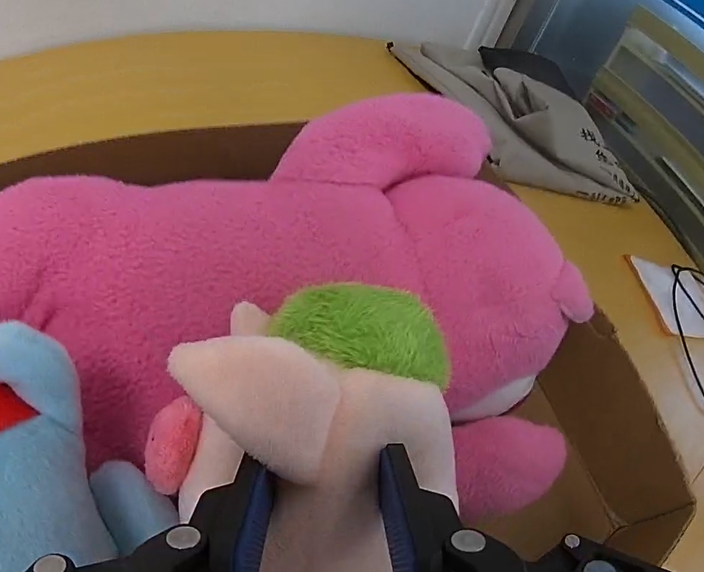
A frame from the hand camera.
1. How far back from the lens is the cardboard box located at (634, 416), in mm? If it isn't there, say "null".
Around 233 millimeters.
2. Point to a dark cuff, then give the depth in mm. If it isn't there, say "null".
null
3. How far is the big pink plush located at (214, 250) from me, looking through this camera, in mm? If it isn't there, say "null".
Around 167 millimeters.
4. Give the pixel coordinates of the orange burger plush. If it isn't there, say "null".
null
